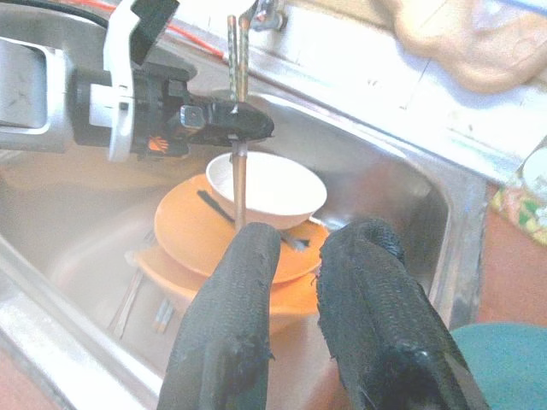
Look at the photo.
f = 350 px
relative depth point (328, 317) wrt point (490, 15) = -12.0 in
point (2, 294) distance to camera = 7.1 in
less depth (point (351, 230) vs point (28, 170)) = Point (351, 230)
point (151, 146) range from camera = 8.3 in
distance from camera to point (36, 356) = 6.2 in
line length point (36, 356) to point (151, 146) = 4.8 in
